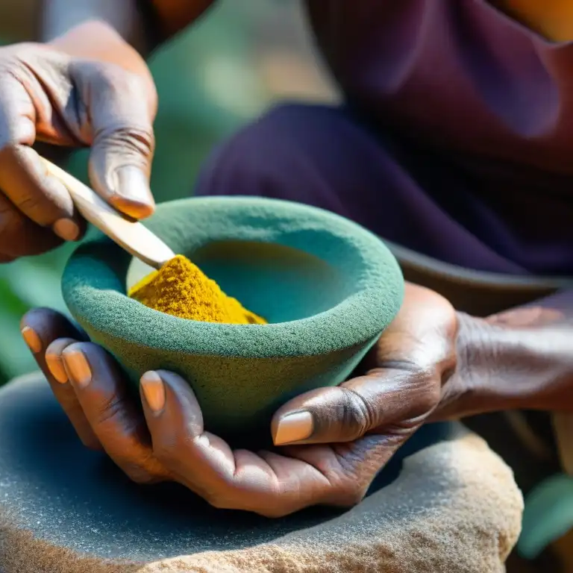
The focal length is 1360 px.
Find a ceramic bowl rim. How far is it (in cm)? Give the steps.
Position in the image: (236, 333)
Endpoints: (69, 308), (401, 292)
Size in the image = sqrt((401 - 69)^2 + (308 - 292)^2) = 332 px
Real size ≈ 13.8 cm
Depth = focal length * real size / size in the image = 1360 * 13.8 / 332 = 56.5 cm
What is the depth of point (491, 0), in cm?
79.0
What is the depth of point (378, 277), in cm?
61.1
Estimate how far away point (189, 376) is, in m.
0.560
